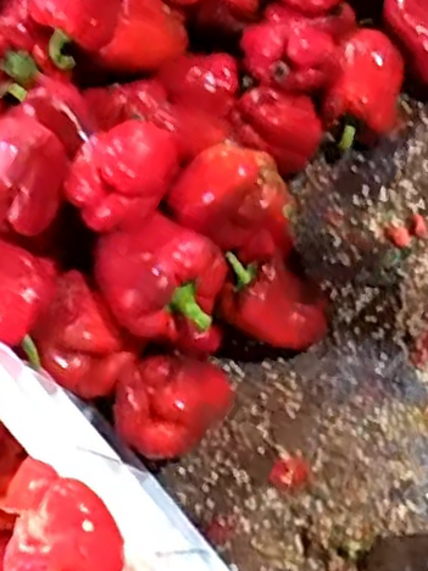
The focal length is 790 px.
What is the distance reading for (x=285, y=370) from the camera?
2.452 ft

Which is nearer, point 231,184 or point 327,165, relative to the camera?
point 231,184

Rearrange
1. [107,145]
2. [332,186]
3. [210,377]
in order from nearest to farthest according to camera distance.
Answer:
[107,145] → [210,377] → [332,186]

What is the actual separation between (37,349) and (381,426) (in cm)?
30.7

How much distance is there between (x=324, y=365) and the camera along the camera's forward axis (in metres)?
0.747

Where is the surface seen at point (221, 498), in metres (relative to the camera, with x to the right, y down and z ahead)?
(0.007, 0.180, 0.713)

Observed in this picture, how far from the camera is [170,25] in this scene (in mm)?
768

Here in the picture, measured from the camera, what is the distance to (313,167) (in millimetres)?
814

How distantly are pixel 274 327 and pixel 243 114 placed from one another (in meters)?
0.209

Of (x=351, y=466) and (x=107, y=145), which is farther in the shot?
(x=351, y=466)

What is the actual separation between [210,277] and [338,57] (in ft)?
0.903

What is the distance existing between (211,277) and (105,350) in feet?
0.345

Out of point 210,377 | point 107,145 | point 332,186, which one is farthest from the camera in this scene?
point 332,186

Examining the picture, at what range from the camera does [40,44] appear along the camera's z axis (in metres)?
0.731

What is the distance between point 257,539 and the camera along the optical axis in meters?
0.702

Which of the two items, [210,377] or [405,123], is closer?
[210,377]

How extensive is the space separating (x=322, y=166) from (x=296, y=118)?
7.4cm

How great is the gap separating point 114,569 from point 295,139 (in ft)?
1.563

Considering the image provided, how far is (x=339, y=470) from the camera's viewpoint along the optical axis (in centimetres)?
71.5

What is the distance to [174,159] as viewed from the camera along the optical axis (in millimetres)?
659

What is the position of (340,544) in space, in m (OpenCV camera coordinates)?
(0.105, 0.210, 0.686)

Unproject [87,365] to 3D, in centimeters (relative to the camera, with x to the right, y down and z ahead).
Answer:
(-10.3, 6.4, 67.0)

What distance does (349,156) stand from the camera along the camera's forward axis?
0.813m
